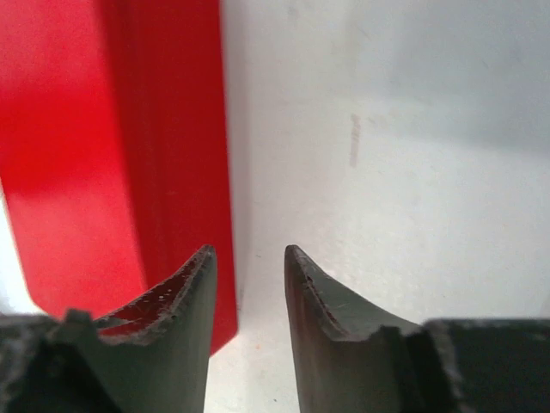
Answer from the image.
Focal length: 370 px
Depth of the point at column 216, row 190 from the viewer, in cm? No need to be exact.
23
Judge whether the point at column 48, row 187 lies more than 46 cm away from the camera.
no
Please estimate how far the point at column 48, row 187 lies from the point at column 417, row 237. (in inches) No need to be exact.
9
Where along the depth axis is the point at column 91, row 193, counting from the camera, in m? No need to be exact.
0.20
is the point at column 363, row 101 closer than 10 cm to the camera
no
